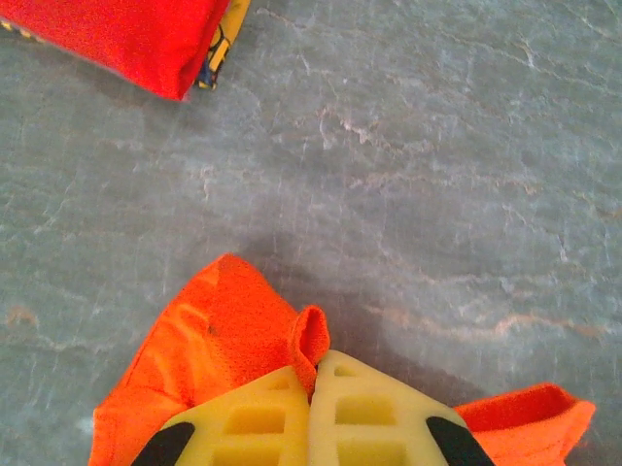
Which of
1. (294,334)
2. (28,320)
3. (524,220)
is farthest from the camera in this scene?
(524,220)

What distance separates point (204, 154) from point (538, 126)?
0.774 feet

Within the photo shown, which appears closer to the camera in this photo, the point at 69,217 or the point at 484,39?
the point at 69,217

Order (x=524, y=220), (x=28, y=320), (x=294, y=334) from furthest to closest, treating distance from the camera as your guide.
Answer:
(x=524, y=220)
(x=28, y=320)
(x=294, y=334)

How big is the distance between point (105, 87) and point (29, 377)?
0.617 ft

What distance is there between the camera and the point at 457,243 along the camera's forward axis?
26.3 centimetres

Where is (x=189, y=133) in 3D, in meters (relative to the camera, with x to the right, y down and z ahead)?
(-0.076, -0.066, 0.248)

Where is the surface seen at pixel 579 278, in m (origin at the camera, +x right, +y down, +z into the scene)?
(0.196, 0.032, 0.271)

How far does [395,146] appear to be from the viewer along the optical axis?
26.1cm

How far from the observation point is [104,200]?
0.242 m

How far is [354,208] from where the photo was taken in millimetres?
257

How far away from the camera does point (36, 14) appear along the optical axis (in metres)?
0.199

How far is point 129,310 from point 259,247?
0.091 meters

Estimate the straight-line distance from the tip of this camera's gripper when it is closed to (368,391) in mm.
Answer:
24

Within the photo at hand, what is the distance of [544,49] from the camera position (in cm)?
27.5

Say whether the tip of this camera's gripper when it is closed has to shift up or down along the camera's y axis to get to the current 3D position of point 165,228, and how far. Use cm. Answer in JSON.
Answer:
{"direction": "up", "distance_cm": 3.8}

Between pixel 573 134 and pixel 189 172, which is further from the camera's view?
pixel 573 134

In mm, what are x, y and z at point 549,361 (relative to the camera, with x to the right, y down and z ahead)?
(171, 90, 267)

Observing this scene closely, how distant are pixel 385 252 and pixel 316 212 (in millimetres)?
54

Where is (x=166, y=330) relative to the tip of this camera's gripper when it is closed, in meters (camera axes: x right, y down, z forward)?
(-0.082, 0.022, 0.128)

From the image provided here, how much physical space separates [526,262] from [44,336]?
12.71 inches

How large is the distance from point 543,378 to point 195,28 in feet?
1.034

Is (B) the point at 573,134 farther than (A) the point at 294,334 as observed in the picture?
Yes

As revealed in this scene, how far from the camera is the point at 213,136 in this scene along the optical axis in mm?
250

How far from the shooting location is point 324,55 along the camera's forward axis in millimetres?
259

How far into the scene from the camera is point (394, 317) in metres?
0.257

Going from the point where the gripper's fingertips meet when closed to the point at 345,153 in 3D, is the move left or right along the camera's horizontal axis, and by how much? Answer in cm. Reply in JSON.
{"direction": "right", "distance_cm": 2.5}
